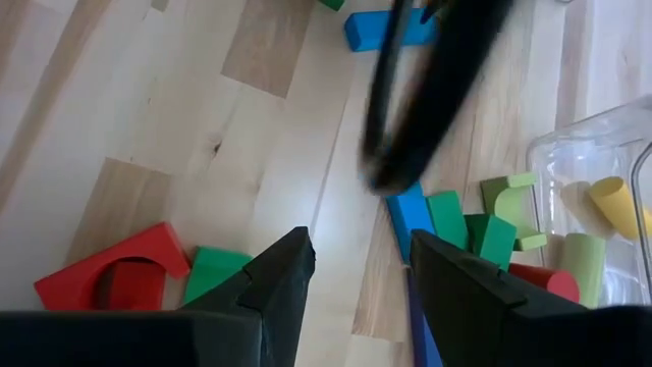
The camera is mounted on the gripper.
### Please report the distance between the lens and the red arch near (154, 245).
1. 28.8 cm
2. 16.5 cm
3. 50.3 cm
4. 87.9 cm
2

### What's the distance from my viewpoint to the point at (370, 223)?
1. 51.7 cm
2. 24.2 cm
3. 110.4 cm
2

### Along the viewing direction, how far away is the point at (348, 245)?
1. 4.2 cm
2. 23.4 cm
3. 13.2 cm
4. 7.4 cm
2

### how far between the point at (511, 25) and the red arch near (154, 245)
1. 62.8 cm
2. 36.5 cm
2

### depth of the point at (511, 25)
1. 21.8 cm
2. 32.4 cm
2

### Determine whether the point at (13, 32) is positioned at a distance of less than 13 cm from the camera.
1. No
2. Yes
1

